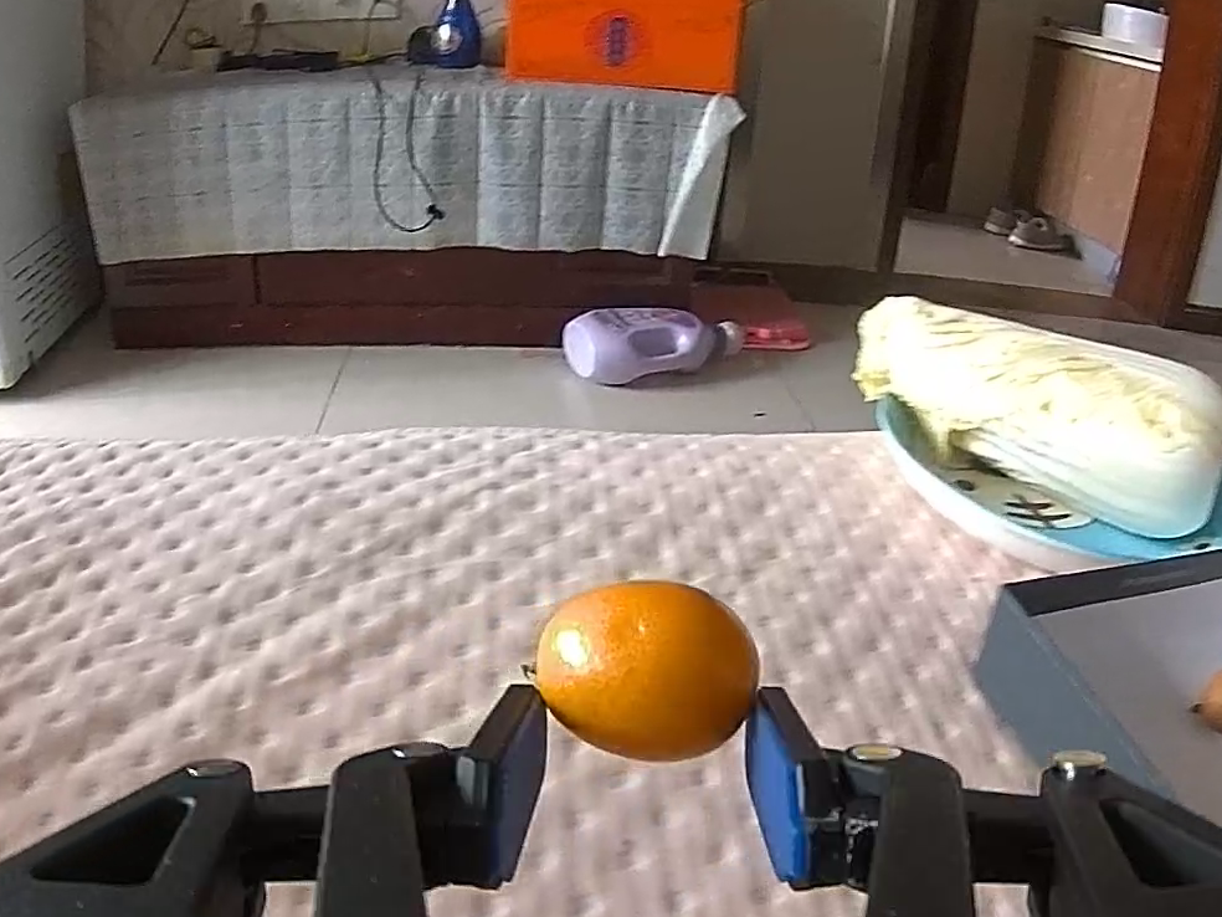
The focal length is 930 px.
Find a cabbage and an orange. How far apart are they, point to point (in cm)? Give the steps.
Cabbage: pixel (1122, 434), depth ≈ 38.1 cm
Orange: pixel (646, 669), depth ≈ 13.8 cm
Gap across the image ≈ 22.1 cm
Depth gap = 38.1 - 13.8 = 24.3 cm
Straight-line distance = √(gap across the image² + depth gap²) = √(22.1² + 24.3²) = 32.8 cm
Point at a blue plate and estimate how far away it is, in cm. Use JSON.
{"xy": [1025, 534], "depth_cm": 35.6}
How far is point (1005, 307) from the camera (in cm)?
238.1
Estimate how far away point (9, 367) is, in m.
1.387
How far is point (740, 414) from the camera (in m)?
1.600
